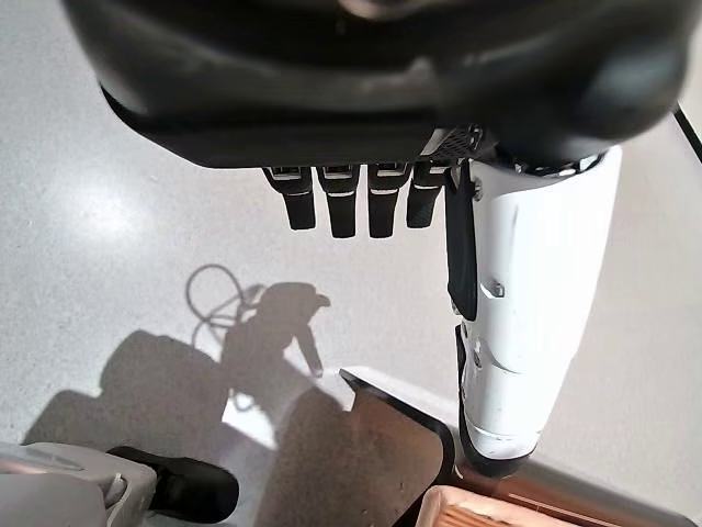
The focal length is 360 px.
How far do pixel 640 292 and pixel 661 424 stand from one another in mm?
284

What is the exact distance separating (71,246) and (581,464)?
889mm

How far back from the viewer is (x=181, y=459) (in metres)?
0.431

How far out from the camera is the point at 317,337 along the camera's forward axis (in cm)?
54.4

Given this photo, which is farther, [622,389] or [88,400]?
[622,389]

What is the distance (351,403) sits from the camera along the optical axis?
528mm

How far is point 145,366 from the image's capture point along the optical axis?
0.457m

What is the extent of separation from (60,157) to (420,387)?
64.2cm

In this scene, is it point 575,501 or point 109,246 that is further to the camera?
point 109,246

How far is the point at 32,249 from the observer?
0.460m

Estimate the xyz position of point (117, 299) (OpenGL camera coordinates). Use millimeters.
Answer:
(-328, -55, -473)

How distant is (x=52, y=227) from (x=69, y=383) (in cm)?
21.0

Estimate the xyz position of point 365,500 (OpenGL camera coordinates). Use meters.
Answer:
(0.005, -0.334, -0.487)

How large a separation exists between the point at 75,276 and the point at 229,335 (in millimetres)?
214

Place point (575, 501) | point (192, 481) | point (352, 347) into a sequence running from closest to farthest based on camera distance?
point (575, 501)
point (192, 481)
point (352, 347)

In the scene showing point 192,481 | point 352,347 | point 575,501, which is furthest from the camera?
point 352,347

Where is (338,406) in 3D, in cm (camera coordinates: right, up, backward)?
(-3.5, -21.8, -51.9)

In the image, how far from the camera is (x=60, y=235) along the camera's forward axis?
0.476 meters

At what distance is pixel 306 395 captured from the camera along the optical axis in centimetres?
51.0

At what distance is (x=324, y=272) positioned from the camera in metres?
0.583

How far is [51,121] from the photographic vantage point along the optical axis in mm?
518

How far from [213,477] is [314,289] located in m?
0.277

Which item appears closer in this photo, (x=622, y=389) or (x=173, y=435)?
(x=173, y=435)
